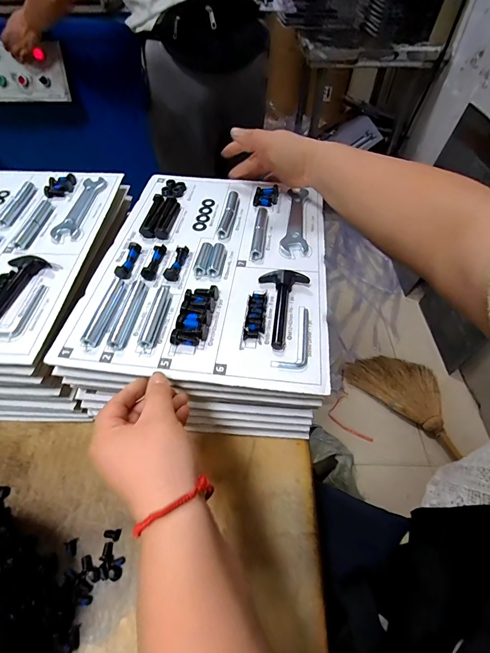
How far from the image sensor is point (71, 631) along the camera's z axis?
0.328 metres

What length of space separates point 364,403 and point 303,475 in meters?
0.928

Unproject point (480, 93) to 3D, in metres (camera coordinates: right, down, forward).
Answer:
(0.921, -0.912, 1.289)

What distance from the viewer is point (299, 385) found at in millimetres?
308

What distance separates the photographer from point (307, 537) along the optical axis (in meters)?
0.385

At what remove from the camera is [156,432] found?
24.0 centimetres

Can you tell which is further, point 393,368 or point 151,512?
point 393,368

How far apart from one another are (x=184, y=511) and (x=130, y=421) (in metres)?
0.095

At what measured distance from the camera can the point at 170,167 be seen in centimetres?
102.4

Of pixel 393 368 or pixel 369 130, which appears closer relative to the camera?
pixel 393 368

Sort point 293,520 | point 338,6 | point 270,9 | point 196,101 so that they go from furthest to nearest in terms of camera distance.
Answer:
point 338,6
point 270,9
point 196,101
point 293,520

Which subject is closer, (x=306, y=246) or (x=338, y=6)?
(x=306, y=246)

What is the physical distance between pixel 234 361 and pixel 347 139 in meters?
2.096

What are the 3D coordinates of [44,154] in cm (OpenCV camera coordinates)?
(-86.2, -73.8, 141.8)

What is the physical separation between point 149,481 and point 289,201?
423 mm

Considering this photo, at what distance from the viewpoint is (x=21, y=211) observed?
0.492 meters

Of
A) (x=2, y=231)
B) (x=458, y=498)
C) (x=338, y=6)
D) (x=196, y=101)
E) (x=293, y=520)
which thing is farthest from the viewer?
(x=338, y=6)

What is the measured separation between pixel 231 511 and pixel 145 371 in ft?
0.703

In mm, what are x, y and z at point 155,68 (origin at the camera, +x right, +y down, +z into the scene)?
(-230, -664, 848)

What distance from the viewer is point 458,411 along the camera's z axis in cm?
127.1

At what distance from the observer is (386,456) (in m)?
1.141

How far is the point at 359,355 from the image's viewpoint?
1402 millimetres

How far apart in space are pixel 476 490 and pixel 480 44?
5.562 feet
